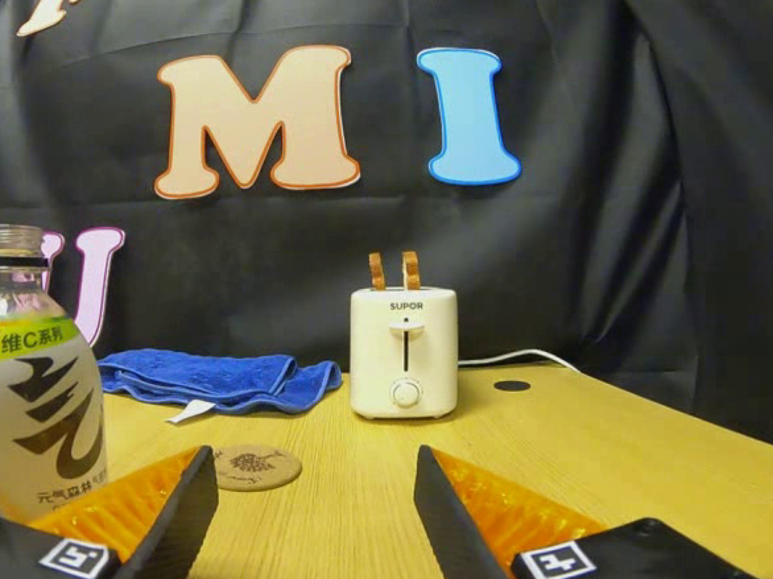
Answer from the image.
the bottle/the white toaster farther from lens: white toaster
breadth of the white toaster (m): 0.121
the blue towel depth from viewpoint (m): 0.586
